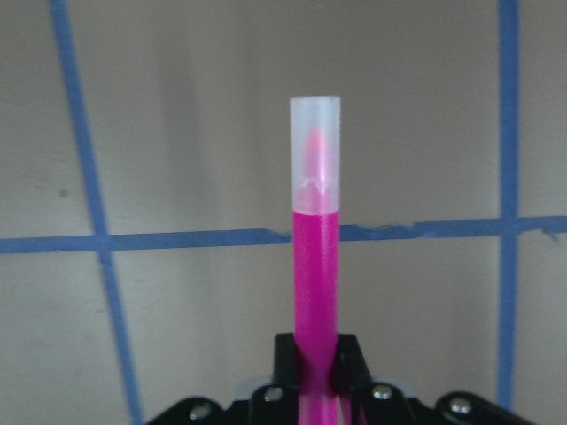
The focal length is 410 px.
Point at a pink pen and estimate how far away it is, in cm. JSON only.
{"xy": [315, 115], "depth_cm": 12.3}
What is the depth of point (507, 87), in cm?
21.3
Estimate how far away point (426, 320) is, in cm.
24.4
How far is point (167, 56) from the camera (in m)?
0.225
